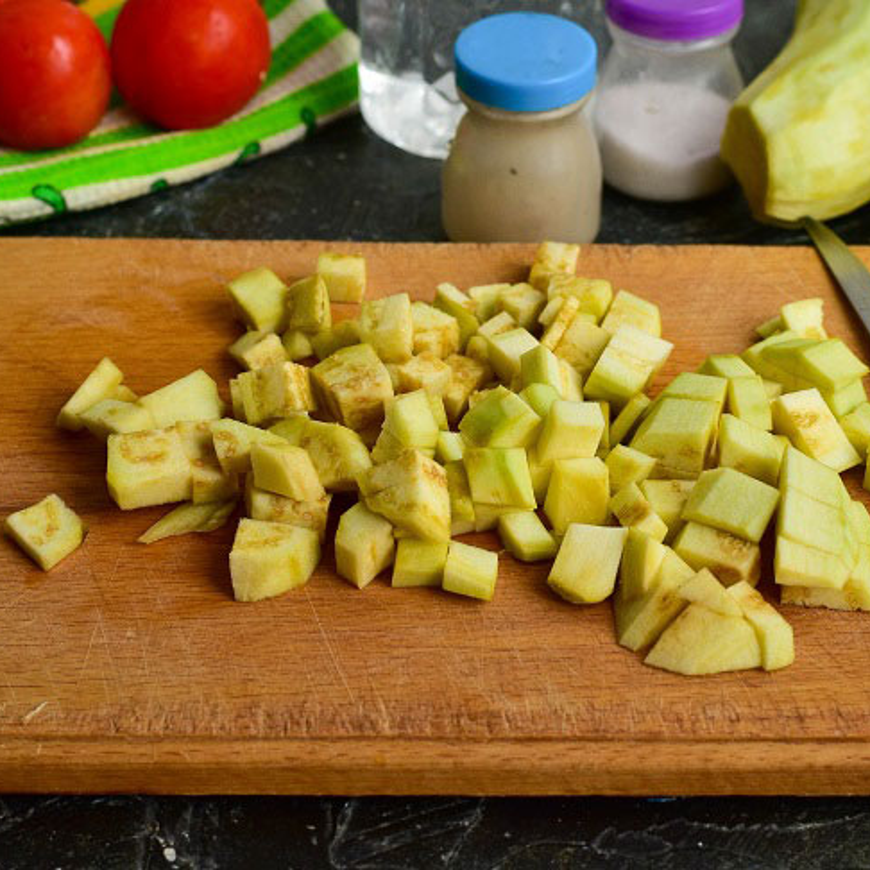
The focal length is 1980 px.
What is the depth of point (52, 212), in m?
0.68
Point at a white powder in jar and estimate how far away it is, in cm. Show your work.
Location: (663, 140)
Edge pixels: (597, 117), (729, 172)
Size in the image = √((729 − 597)² + (172 − 117)²) = 143 px
Physical size ≈ 5.0 cm
Depth = focal length × physical size ÷ size in the image = 1980 × 5.0 ÷ 143 = 69.2 cm
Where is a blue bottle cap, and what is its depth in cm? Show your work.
Location: (525, 61)
Edge pixels: (455, 59), (595, 63)
Size in the image = √((595 − 455)² + (63 − 59)²) = 140 px
Physical size ≈ 4.3 cm
Depth = focal length × physical size ÷ size in the image = 1980 × 4.3 ÷ 140 = 60.8 cm
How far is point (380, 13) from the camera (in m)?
0.71
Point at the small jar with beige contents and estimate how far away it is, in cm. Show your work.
Location: (523, 133)
Edge pixels: (518, 240), (528, 13)
Size in the image = √((528 − 518)² + (240 − 13)²) = 227 px
Physical size ≈ 7.2 cm
Depth = focal length × physical size ÷ size in the image = 1980 × 7.2 ÷ 227 = 62.8 cm
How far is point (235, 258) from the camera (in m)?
0.63
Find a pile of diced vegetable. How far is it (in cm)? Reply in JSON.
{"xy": [516, 457], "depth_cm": 54.3}
